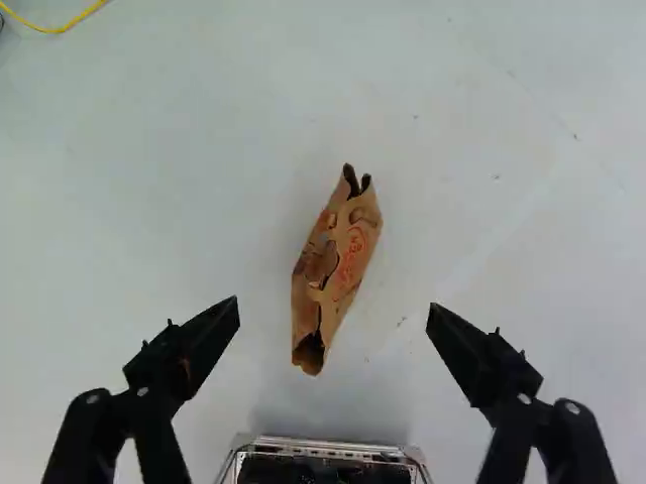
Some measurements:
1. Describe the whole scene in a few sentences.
A crumpled, torn piece of brown paper or cardboard with red printing lies on a plain, pale surface marked with a few small specks. Two black gripper fingers reach in from the lower left and lower right, with a silver-edged dark object between them at the bottom edge. Part of a yellow cord shows in the upper left corner.
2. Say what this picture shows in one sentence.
A crumpled brown piece of paper or cardboard with red markings lies on a pale surface in front of a black two-fingered gripper.
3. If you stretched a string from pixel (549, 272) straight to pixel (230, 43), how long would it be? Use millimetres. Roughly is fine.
1252 millimetres.
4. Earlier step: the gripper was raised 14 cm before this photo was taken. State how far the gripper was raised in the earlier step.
14 cm
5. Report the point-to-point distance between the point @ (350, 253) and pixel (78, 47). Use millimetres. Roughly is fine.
1142 millimetres.
